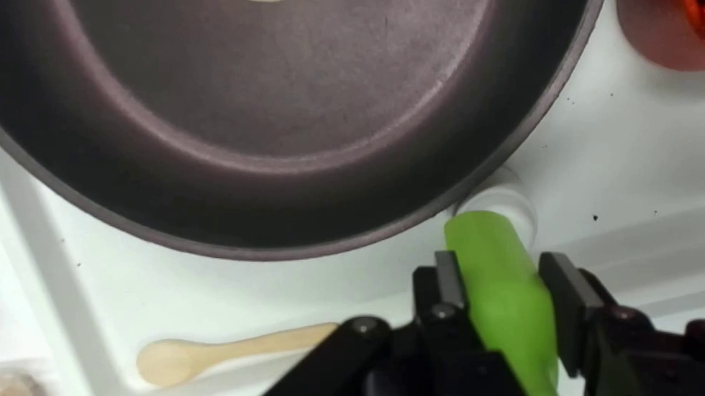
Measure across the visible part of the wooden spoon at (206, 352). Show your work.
Physical span ≈ 12.6 cm
Endpoints: (138, 369), (333, 323)
Apparent span = sqrt((333 - 138)^2 + (369 - 323)^2) = 200 px
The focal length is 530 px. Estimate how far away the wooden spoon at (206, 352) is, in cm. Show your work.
Distance = focal length * physical span / apparent span = 530 * 12.6 / 200 = 33.4 cm
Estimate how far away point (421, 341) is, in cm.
12.4
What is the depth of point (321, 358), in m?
0.108
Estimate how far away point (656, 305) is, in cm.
30.7
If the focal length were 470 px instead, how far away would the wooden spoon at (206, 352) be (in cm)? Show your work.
Distance = focal length * physical span / apparent span = 470 * 12.6 / 200 = 29.6 cm
